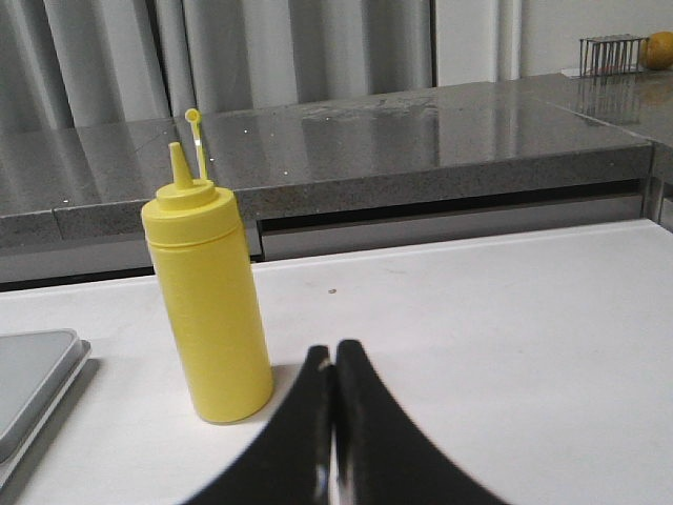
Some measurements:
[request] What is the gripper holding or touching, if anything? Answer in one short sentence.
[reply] The gripper doesn't appear to be holding anything.
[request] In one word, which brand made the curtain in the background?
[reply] Unknown
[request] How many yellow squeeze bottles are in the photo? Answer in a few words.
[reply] Just one.
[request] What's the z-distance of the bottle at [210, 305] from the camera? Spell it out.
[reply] thirty-four centimetres
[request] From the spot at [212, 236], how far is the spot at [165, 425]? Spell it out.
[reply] sixteen centimetres
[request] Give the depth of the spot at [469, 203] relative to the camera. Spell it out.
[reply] sixty-two centimetres
